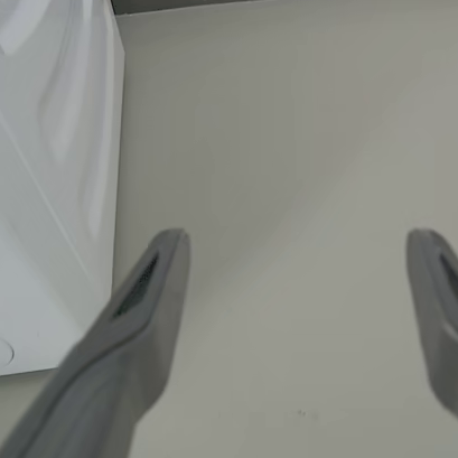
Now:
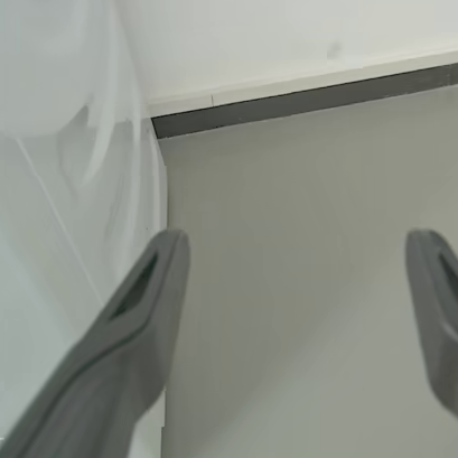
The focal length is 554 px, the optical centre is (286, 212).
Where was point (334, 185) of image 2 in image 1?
[306, 80]
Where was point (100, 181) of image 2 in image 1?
[35, 44]
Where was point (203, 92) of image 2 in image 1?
out of view
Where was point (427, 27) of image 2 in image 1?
out of view
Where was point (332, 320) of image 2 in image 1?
[293, 222]
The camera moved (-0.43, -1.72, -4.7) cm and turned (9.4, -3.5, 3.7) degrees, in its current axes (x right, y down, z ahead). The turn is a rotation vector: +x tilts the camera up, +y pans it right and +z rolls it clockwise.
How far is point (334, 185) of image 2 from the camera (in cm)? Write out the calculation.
Match in image 1: (306, 80)
Lens distortion: small
Without the rotation = (306, 80) rotated by (-9.4, 3.5, -3.7) degrees = (334, 171)
Parallax in y = 171 - 185 = -14 px
Pixels from centre = 171 - 212 = -41 px
Depth = (focal length * move down - pixels from centre * move ahead) / parallax = (554 * (-1.72) - (-41) * (-4.7)) / (-14) = (-952.88 - 192.7) / (-14) = -1145.58 / (-14) = 81.8 cm
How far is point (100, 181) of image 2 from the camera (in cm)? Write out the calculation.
Match in image 1: (35, 44)
Lens distortion: small
Without the rotation = (35, 44) rotated by (-9.4, 3.5, -3.7) degrees = (75, 157)
Parallax in x = 75 - 100 = -25 px
Pixels from centre = 75 - 286 = -211 px
Depth = (focal length * move right - pixels from centre * move ahead) / parallax = (554 * (-0.43) - (-211) * (-4.7)) / (-25) = (-238.22 - 991.7) / (-25) = -1229.92 / (-25) = 49.2 cm
